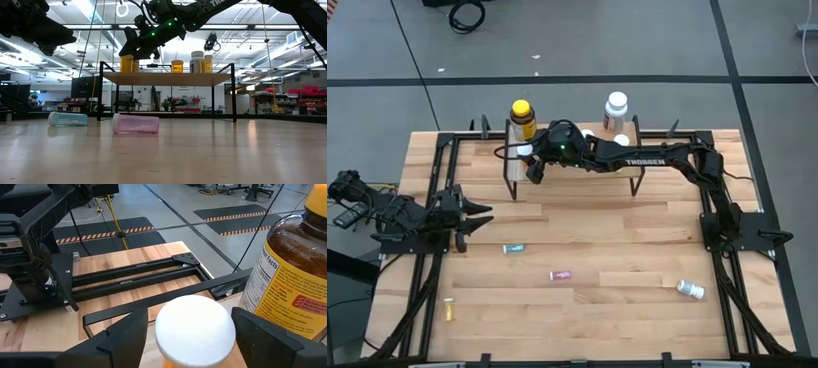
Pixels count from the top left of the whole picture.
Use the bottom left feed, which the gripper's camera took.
In its own frame, the gripper should go toward the big yellow bottle near [300, 277] by 6.4 cm right and 2.2 cm up.
